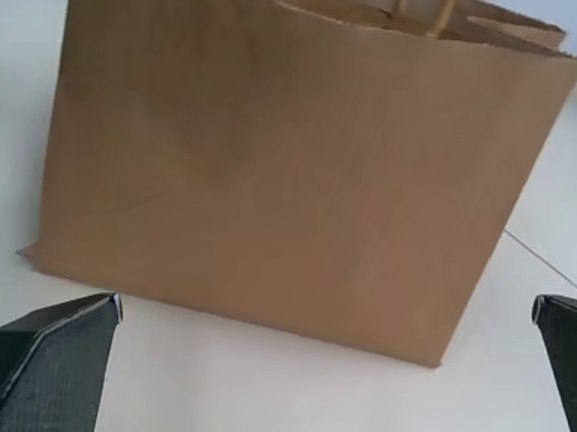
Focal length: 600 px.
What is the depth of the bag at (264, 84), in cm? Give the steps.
Actual size ≈ 19.0 cm
Endpoints: (63, 36), (539, 151)
Apparent size = √((539 − 63)² + (151 − 36)²) = 490 px
Distance = focal length × actual size / apparent size = 600 × 19.0 / 490 = 23.3 cm
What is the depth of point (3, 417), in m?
0.06
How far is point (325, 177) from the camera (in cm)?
24.3
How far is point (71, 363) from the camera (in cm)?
8.0
